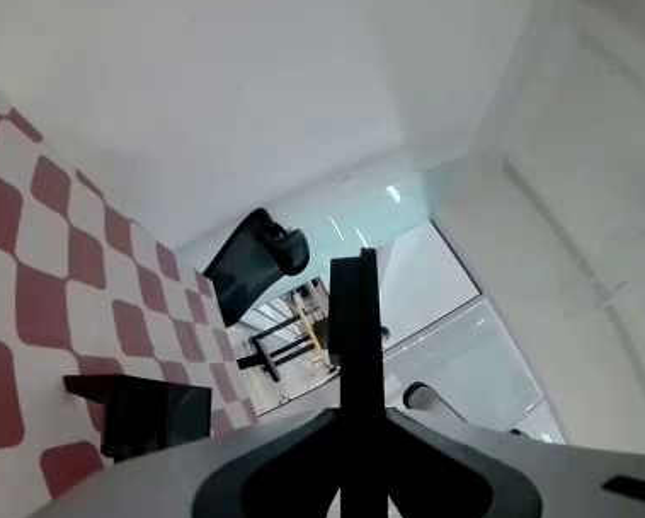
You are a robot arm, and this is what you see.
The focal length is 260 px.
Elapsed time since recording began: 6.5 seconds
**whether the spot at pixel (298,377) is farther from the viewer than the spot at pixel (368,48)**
Yep

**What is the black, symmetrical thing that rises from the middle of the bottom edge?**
It is part of the gripper that the camera is mounted on.

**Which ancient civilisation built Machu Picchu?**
Machu Picchu was built by the Inca.

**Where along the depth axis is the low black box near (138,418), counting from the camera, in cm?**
16.9 cm

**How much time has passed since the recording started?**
6.5 seconds have passed since the recording started.

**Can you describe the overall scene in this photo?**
The photo shows a tilted, wide-angle view of a bright indoor space with pale walls, glass panels and a red and white patterned surface on the left. Several black objects are in view, and a black gripper reaches up from the bottom edge.

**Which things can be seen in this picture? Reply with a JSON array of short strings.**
["black gripper", "red and white patterned surface", "black box-like object", "black curved object", "glass panels", "pale walls"]

